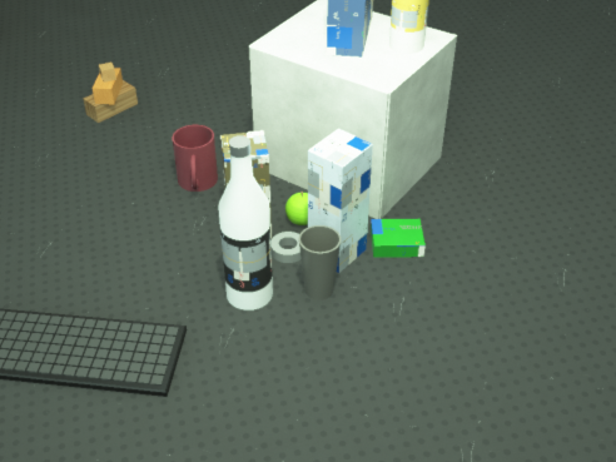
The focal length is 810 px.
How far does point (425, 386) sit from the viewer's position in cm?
118.7

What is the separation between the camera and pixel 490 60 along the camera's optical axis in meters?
1.892

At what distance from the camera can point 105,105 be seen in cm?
170.0

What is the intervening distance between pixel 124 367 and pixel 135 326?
8.2 centimetres

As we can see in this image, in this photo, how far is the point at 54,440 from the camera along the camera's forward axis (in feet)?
3.642

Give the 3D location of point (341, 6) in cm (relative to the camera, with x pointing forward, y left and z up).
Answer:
(132.6, -5.4, 36.6)

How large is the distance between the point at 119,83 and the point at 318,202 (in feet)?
2.158

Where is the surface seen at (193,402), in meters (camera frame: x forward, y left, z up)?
(1.161, 0.165, -0.247)

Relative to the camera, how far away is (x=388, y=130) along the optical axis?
1346mm

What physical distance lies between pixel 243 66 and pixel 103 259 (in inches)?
27.09

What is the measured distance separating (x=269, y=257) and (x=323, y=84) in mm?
316

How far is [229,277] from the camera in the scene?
1.265 m

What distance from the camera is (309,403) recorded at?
45.73 inches

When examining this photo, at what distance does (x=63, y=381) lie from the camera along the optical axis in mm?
1171

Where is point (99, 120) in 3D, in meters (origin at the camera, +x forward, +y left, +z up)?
(1.706, 0.445, 0.236)

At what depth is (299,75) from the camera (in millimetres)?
1381
